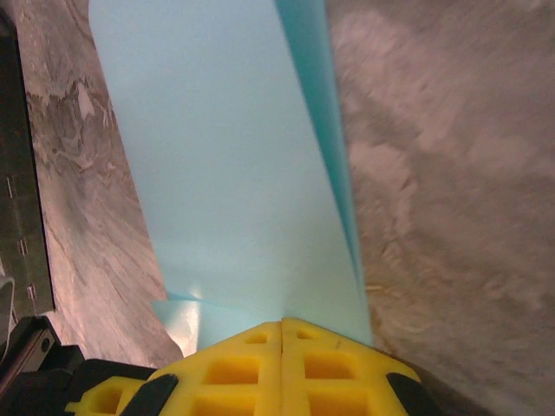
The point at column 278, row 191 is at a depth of 3.3 inches.
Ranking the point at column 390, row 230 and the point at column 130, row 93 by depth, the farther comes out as the point at column 130, row 93.
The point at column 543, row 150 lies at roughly 1.8 inches from the camera.
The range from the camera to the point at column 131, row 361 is 9.0 inches.
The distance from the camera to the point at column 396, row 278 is 2.6 inches.
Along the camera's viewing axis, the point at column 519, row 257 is 2.0 inches out.
